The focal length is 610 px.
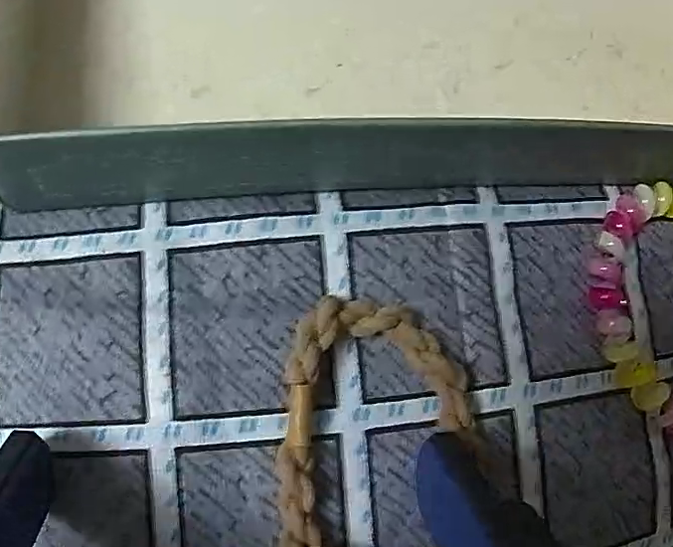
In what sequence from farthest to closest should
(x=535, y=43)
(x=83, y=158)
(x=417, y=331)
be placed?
(x=535, y=43) → (x=417, y=331) → (x=83, y=158)

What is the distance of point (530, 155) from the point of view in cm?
13.0

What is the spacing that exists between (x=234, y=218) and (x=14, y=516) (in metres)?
0.079

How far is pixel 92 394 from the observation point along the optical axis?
0.118 metres

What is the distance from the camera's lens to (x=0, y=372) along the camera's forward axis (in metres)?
0.116

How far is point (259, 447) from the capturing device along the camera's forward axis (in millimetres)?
121

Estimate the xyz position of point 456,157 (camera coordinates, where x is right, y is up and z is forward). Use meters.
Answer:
(0.026, 0.024, 0.127)

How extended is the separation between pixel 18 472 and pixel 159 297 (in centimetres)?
5.0

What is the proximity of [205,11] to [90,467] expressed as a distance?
115mm

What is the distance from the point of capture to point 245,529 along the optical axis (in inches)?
4.56

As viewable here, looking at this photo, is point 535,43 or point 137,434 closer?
point 137,434

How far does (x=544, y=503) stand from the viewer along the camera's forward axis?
0.127 m

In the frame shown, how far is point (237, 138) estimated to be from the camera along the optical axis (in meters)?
0.109

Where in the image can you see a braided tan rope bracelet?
(300, 464)

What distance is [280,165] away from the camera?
0.398ft

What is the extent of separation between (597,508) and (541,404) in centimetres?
3.0

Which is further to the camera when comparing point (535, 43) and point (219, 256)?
point (535, 43)

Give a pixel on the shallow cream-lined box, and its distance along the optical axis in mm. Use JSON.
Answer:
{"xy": [423, 160], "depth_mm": 127}

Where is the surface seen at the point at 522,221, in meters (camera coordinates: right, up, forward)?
(0.046, 0.013, 0.146)
